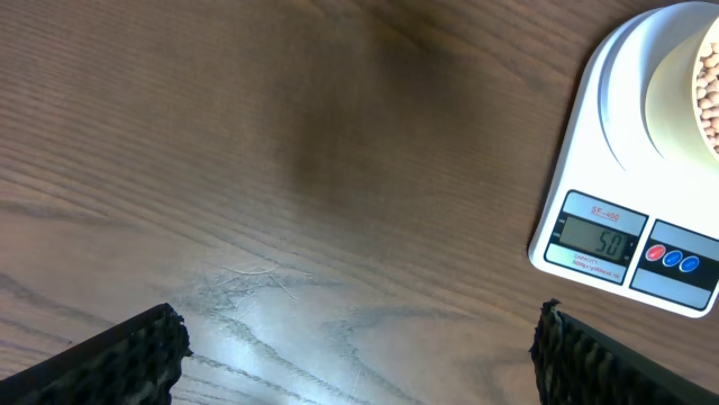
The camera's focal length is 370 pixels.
Find the left/right offset of the pale yellow bowl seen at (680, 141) relative to the tips of the gripper.
[A] right: 203mm [B] left: 203mm

A

Is the scale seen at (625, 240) inside 150mm of the manipulator's finger tips?
[A] No [B] Yes

A

From the tips of the fingers, how far forward along the approach axis is the pale yellow bowl?
[A] 323mm [B] 154mm [C] 678mm [D] 1425mm

B

